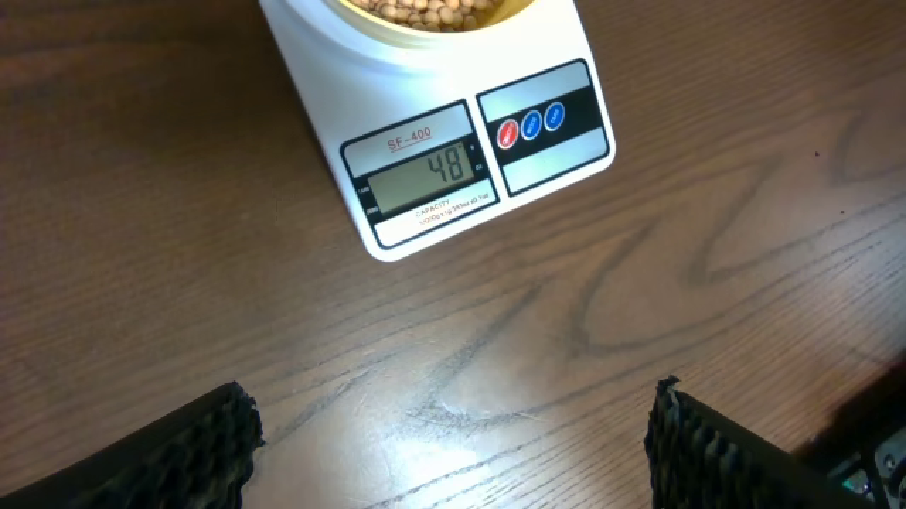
Determine, in the wrist camera frame, whether the TCP must shift up or down to point straight at the white scale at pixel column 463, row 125. Answer in a sentence. In the gripper's camera frame, the direction toward the white scale is up.
Approach-axis distance from fingertips to the white scale, please. Answer in a sentence. The white scale lies ahead of the gripper tips, along the gripper axis, by 16.5 centimetres.
How far in the gripper's pointing direction does the display lie beyond the fingertips? Answer in a sentence. The remaining forward travel before the fingers are even with the display is 15.4 centimetres.
how far should the hand go to the side and up or down to be in front of the display
Answer in a sentence. Pointing the fingers straight at the display calls for a shift of 1.0 centimetres left and 0.8 centimetres up.
how much left or right till im lined up with the white scale
Answer in a sentence. Centering the tool tip on the white scale calls for a sideways translation of 0.4 centimetres right.
